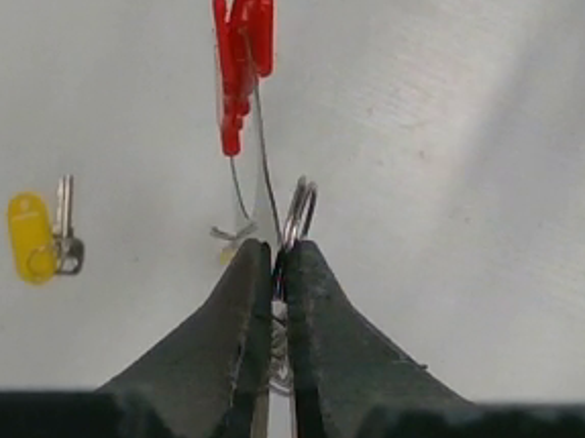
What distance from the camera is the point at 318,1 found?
412 millimetres

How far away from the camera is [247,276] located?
0.122 metres

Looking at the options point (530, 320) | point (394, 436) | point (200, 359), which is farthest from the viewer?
point (530, 320)

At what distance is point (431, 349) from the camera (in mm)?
408

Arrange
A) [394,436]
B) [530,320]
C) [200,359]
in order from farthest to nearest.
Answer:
[530,320], [200,359], [394,436]

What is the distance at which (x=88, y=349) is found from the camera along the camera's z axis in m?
0.422

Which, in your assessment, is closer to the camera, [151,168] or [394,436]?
[394,436]

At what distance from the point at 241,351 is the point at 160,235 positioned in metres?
0.333

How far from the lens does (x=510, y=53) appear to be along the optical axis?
0.405 meters

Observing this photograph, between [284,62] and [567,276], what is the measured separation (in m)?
0.180

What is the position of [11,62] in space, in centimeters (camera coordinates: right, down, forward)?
(-15.2, -8.5, 42.5)

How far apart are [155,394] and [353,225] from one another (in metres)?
0.336

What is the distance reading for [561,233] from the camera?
0.404 metres

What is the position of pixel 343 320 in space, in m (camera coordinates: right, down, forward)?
(0.007, 0.013, 0.104)

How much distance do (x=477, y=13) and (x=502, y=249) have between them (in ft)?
0.399

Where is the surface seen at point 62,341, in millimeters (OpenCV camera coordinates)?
(-121, 64, 423)

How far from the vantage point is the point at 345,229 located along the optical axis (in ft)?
1.350

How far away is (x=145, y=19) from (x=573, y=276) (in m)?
0.258

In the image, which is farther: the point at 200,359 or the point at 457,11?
the point at 457,11

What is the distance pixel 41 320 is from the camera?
0.424m

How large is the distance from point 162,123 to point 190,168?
0.028 meters

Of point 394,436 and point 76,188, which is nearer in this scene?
point 394,436

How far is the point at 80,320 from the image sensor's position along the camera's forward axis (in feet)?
1.385
